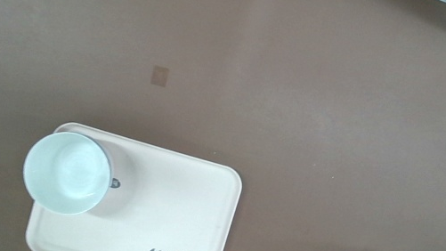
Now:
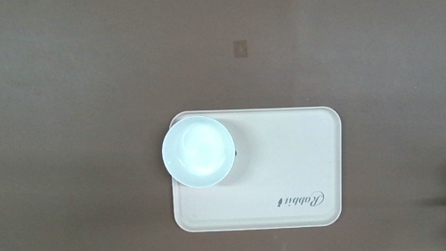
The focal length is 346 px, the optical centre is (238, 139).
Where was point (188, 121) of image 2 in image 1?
[69, 135]
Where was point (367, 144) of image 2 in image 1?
[263, 220]
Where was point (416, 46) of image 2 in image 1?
[345, 135]
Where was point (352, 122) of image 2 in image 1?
[255, 192]
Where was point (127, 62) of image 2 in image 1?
[29, 49]
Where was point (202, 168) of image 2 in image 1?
[73, 191]
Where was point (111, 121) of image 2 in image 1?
out of view
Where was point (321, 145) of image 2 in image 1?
[214, 206]
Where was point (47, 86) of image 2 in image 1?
out of view
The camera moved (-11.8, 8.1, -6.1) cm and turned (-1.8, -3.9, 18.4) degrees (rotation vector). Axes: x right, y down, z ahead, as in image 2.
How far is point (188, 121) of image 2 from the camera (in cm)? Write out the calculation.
Match in image 1: (69, 135)
Lens distortion: small
Without the rotation = (69, 135) rotated by (1.8, 3.9, -18.4) degrees = (103, 173)
Parallax in x = 103 - 188 = -85 px
Pixels from centre = 103 - 238 = -135 px
Depth = (focal length * move right - pixels from centre * move ahead) / parallax = (346 * (-11.8) - (-135) * (-6.1)) / (-85) = (-4082.8 - 823.5) / (-85) = -4906.3 / (-85) = 57.7 cm
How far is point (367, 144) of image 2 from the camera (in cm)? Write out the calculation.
Match in image 1: (263, 220)
Lens distortion: small
Without the rotation = (263, 220) rotated by (1.8, 3.9, -18.4) degrees = (309, 194)
Parallax in x = 309 - 367 = -58 px
Pixels from centre = 309 - 238 = 71 px
Depth = (focal length * move right - pixels from centre * move ahead) / parallax = (346 * (-11.8) - 71 * (-6.1)) / (-58) = (-4082.8 - (-433.1)) / (-58) = -3649.7 / (-58) = 62.9 cm
